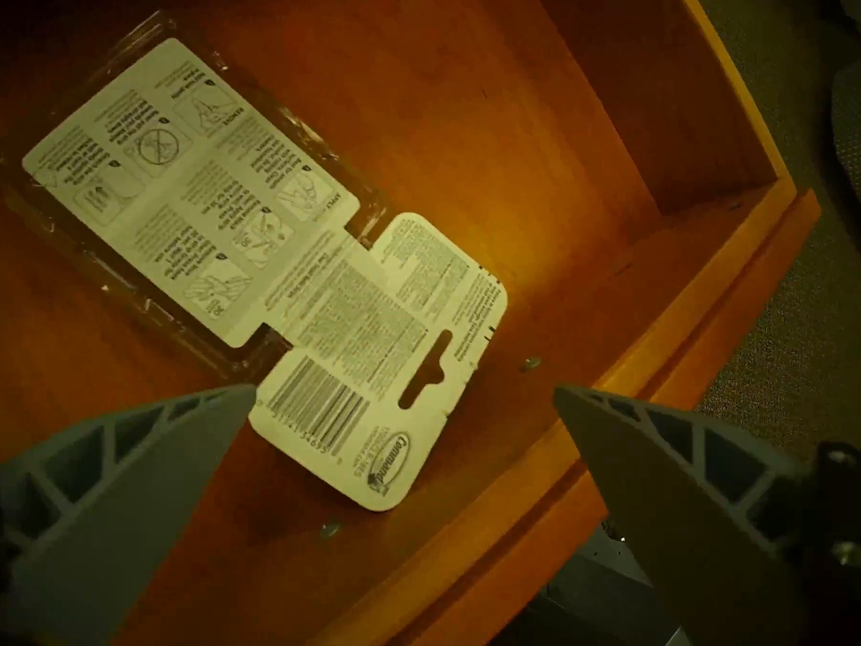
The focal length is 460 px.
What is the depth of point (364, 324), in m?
0.162
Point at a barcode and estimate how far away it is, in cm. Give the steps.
Location: (313, 401)
Edges: (285, 383), (350, 431)
Span in the image = √((350 − 285)² + (431 − 383)²) = 81 px
Real span ≈ 2.6 cm
Depth = focal length × real span ÷ span in the image = 460 × 2.6 ÷ 81 = 14.8 cm
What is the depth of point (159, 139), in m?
0.147
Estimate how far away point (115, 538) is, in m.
0.063
